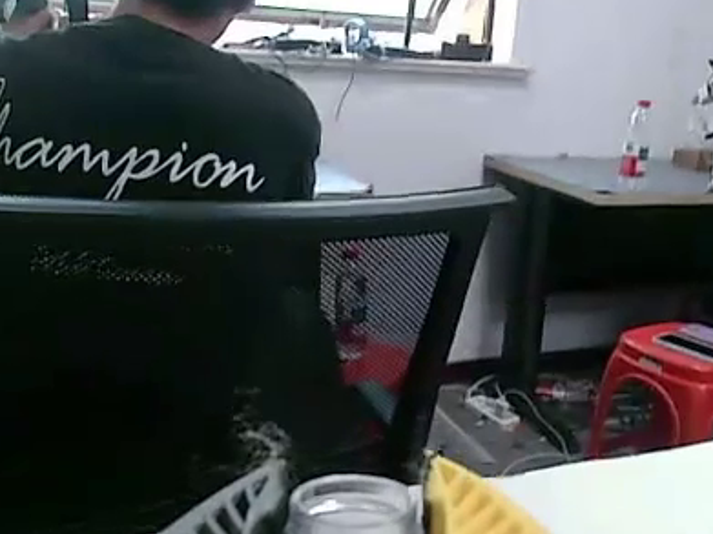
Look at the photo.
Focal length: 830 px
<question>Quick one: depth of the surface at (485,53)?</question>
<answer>Approx. 2.24 m.</answer>
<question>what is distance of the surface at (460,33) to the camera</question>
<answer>Approx. 2.24 m.</answer>
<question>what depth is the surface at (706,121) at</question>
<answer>Approx. 2.35 m.</answer>
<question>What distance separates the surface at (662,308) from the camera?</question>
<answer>Approx. 2.29 m.</answer>
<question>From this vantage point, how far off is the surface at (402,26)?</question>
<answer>Approx. 2.20 m.</answer>
